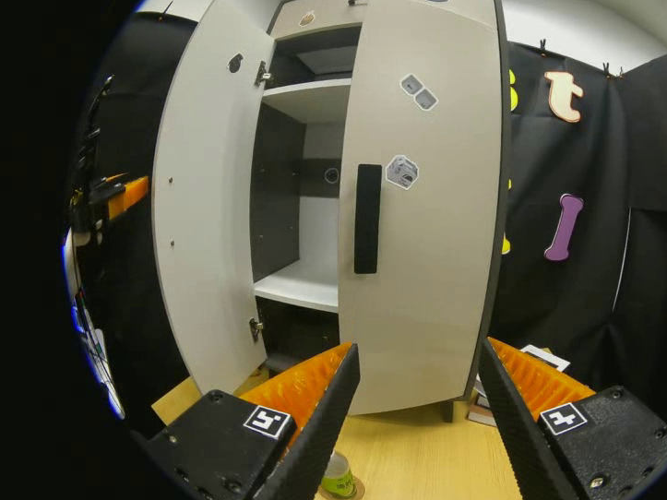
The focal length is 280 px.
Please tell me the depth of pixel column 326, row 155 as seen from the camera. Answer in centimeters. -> Estimated at 79.7 centimeters.
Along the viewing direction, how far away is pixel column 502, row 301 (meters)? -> Around 0.898 meters.
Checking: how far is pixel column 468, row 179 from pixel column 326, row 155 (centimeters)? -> It comes to 53.1 centimeters.
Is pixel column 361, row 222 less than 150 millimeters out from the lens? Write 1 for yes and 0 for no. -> 0
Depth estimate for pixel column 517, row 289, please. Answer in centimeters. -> Around 87.1 centimeters.
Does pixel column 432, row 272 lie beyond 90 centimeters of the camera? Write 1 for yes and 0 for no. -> 0
